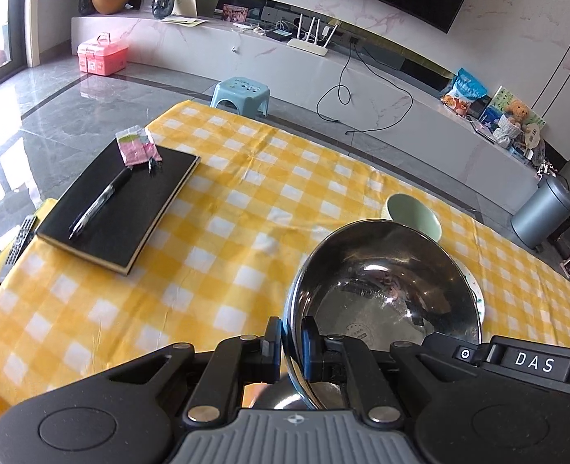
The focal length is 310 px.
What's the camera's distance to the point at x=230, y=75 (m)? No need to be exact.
1.4 m.
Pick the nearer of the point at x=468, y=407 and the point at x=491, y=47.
The point at x=468, y=407.
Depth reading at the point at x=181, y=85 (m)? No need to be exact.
1.4 m.
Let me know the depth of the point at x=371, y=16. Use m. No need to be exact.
1.3 m.
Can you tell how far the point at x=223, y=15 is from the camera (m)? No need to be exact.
1.4 m.
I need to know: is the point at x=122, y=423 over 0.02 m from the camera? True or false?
True.
